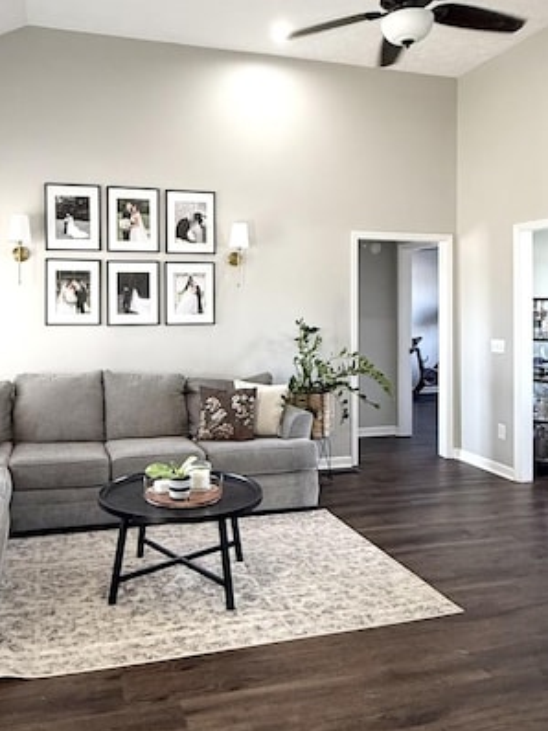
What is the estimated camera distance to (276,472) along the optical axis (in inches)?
188

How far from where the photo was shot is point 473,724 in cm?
246

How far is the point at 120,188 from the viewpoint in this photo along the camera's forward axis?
522 centimetres

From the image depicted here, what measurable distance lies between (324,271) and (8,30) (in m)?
3.15

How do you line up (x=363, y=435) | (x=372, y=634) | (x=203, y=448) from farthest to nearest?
(x=363, y=435), (x=203, y=448), (x=372, y=634)

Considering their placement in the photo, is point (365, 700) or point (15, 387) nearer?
point (365, 700)

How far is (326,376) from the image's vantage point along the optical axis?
565 centimetres

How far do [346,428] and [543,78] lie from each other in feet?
10.4

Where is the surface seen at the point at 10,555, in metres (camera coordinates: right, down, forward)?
(-1.48, 1.04, 3.81)

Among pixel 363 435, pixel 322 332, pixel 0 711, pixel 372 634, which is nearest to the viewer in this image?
pixel 0 711

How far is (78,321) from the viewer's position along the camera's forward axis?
17.1 feet

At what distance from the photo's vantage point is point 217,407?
16.3 feet

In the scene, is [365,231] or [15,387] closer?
[15,387]

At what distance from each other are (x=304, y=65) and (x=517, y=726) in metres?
4.97

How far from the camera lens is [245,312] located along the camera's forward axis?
223 inches

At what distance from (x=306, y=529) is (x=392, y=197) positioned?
314cm

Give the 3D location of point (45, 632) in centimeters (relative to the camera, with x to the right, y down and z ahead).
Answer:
(-99, 112, 295)

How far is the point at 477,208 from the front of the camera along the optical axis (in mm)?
5963

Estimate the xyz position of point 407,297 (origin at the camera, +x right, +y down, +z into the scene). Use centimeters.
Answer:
(147, -79, 766)

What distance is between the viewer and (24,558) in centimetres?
377

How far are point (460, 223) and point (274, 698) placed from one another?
4.72m

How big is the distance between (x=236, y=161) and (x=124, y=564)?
3351mm

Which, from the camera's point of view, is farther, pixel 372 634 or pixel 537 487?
pixel 537 487
